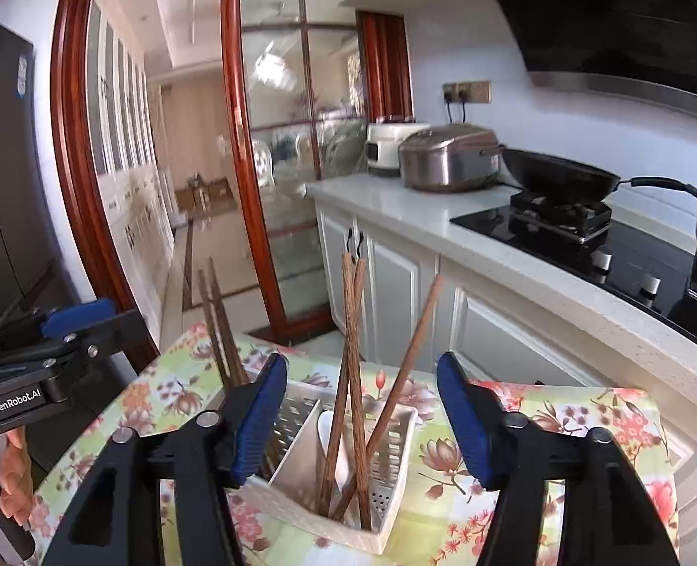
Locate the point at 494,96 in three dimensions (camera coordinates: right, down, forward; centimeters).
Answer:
(53.6, -69.7, 90.0)

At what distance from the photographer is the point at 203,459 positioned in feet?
0.210

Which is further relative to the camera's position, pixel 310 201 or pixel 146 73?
pixel 146 73

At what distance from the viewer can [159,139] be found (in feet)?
12.885

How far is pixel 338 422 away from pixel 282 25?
1544 millimetres

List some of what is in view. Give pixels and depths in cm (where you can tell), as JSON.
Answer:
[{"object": "white perforated utensil holder", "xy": [388, 459], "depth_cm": 20.5}, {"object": "floral tablecloth", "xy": [604, 410], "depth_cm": 27.3}, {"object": "white spoon", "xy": [325, 425]}]

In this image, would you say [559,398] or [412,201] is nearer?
[559,398]

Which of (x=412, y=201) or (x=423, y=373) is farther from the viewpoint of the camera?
(x=412, y=201)

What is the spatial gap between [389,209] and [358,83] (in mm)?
968

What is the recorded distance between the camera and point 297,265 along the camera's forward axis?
1.564 m

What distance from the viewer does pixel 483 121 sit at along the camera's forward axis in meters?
0.994

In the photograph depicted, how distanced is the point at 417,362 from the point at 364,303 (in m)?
0.329

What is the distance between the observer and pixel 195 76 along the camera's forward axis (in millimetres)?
3859

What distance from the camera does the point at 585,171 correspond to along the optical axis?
1.412 feet

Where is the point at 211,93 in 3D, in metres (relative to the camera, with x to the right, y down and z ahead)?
(-2.495, -3.399, 4.376)

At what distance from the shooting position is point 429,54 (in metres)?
1.082

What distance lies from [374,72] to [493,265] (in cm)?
126.4

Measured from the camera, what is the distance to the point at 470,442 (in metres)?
0.080
